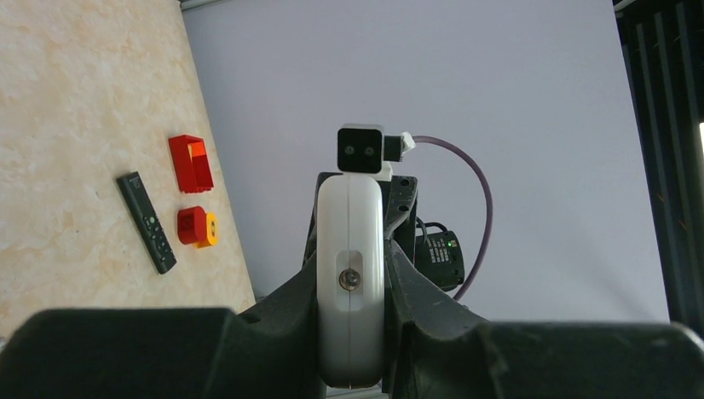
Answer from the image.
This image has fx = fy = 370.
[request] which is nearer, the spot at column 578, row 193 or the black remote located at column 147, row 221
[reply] black remote located at column 147, row 221
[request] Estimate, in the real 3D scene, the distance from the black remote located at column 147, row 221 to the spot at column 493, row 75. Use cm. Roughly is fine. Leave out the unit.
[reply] 75
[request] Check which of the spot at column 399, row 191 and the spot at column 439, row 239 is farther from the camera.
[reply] spot at column 439, row 239
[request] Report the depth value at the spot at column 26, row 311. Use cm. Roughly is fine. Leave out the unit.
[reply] 35
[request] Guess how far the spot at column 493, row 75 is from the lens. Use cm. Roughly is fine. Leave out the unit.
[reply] 83
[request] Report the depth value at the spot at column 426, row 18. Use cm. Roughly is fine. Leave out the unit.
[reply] 83
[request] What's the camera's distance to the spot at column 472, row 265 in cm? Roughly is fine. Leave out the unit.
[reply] 87
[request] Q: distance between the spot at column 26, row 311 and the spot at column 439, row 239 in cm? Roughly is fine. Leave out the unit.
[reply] 40
